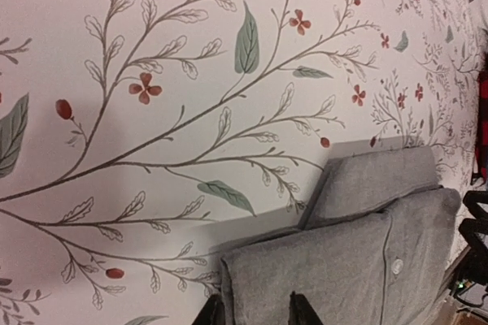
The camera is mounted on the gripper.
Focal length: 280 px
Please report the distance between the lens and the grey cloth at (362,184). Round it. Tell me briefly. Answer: Looks like 0.16 meters.
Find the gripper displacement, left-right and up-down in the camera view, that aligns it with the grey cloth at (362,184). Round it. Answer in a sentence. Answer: Move 0.06 meters to the right and 0.01 meters up to align with the grey cloth at (362,184).
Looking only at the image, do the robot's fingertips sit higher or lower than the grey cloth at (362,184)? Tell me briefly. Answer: The robot's fingertips are lower in the image.
